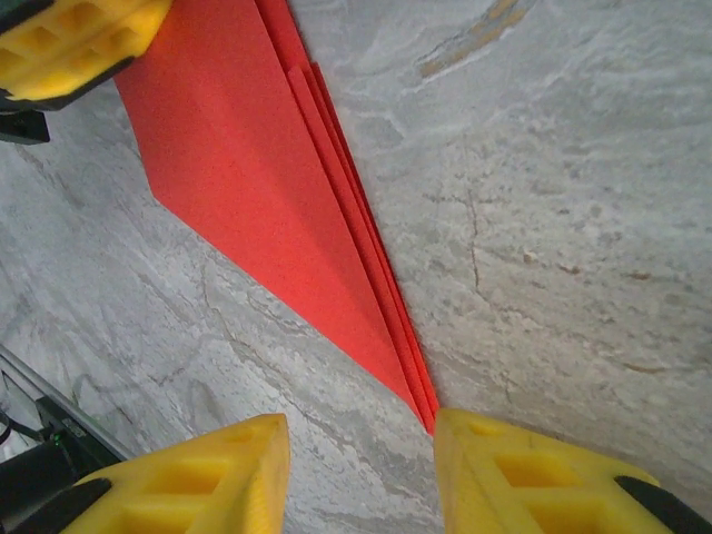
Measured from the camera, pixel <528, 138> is 78 millimeters away.
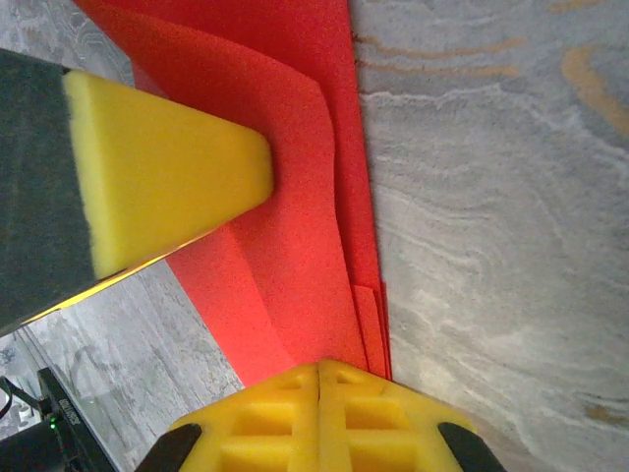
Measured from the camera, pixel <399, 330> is 77 millimeters away.
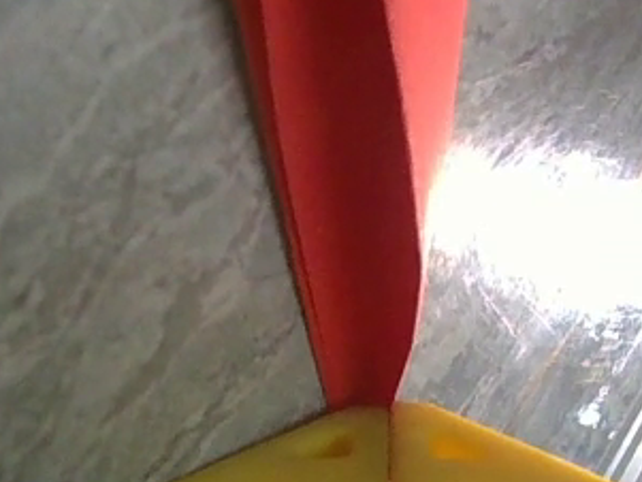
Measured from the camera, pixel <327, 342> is 86 millimeters away.
